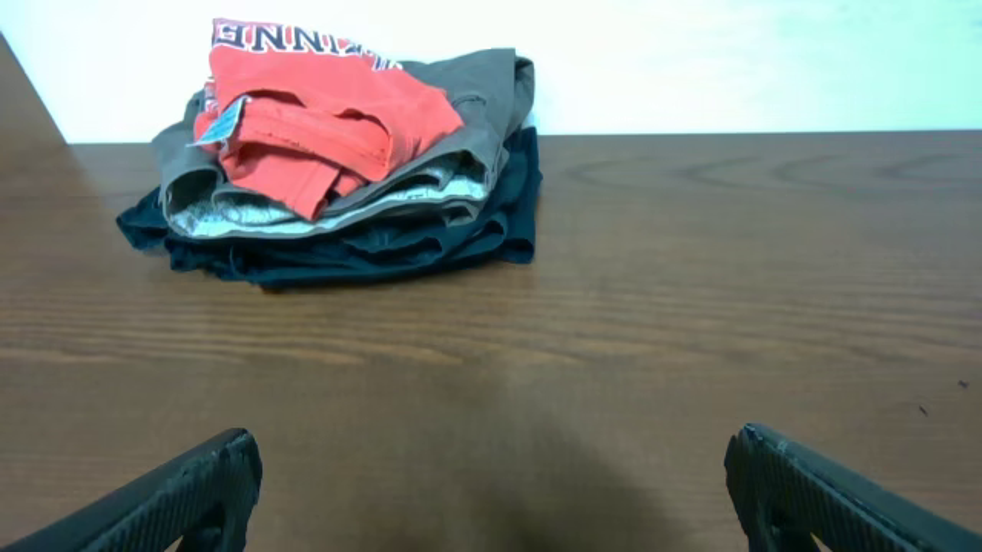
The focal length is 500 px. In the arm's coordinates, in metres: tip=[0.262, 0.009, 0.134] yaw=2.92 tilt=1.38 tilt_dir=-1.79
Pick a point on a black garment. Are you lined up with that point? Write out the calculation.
Black garment: pixel (393, 247)
Spot straight below the gripper: below the image
Offset right in the image ≈ -0.068 m
Offset up in the image ≈ 0.218 m
Image right, in the arm's axes = (cos(yaw), sin(yaw)) = (cos(2.92), sin(2.92)) = (-0.976, 0.220)
Image up, in the arm's axes = (-sin(yaw), cos(yaw)) = (-0.220, -0.976)
Move = offset right · image right + offset up · image up = -0.068 · (-0.976, 0.220) + 0.218 · (-0.220, -0.976) = (0.018, -0.228) m
Goal = tip + move = (0.262, 0.009) + (0.018, -0.228) = (0.280, -0.219) m
Distance to move = √(0.018² + (-0.228)²) = 0.229 m
Lined up (within 0.02 m)? 0.229 ≥ 0.02, so no
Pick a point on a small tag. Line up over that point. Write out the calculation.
Small tag: pixel (220, 131)
Spot straight below the gripper: below the image
Offset right in the image ≈ -0.161 m
Offset up in the image ≈ 0.225 m
Image right, in the arm's axes = (cos(yaw), sin(yaw)) = (cos(2.92), sin(2.92)) = (-0.976, 0.220)
Image up, in the arm's axes = (-sin(yaw), cos(yaw)) = (-0.220, -0.976)
Move = offset right · image right + offset up · image up = -0.161 · (-0.976, 0.220) + 0.225 · (-0.220, -0.976) = (0.108, -0.255) m
Goal = tip + move = (0.262, 0.009) + (0.108, -0.255) = (0.370, -0.246) m
Distance to move = √(0.108² + (-0.255)²) = 0.277 m
Lined up before moving (within 0.02 m)? 0.277 ≥ 0.02, so no
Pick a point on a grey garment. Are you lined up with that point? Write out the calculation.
Grey garment: pixel (485, 78)
Spot straight below the gripper: below the image
Offset right in the image ≈ -0.010 m
Offset up in the image ≈ 0.370 m
Image right, in the arm's axes = (cos(yaw), sin(yaw)) = (cos(2.92), sin(2.92)) = (-0.976, 0.220)
Image up, in the arm's axes = (-sin(yaw), cos(yaw)) = (-0.220, -0.976)
Move = offset right · image right + offset up · image up = -0.010 · (-0.976, 0.220) + 0.370 · (-0.220, -0.976) = (-0.072, -0.363) m
Goal = tip + move = (0.262, 0.009) + (-0.072, -0.363) = (0.190, -0.354) m
Distance to move = √((-0.072)² + (-0.363)²) = 0.370 m
Lined up (within 0.02 m)? 0.370 ≥ 0.02, so no
